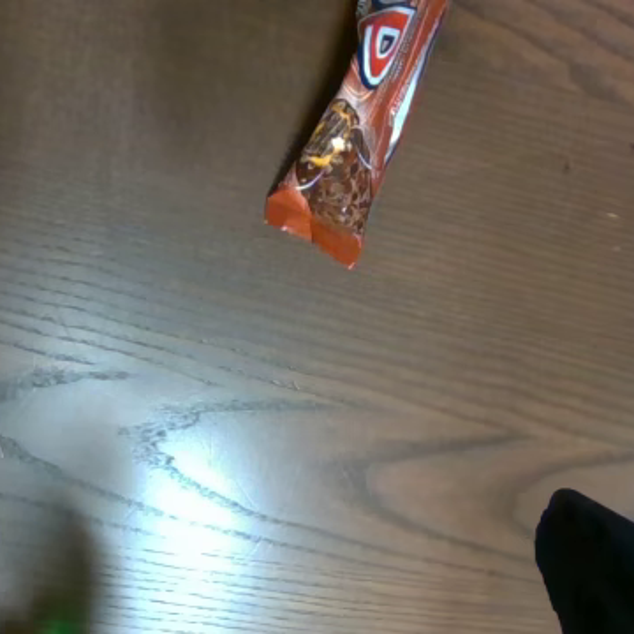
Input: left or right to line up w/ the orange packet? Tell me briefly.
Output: Confirmed: right.
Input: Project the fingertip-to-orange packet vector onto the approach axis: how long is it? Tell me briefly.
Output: 17.9cm ahead.
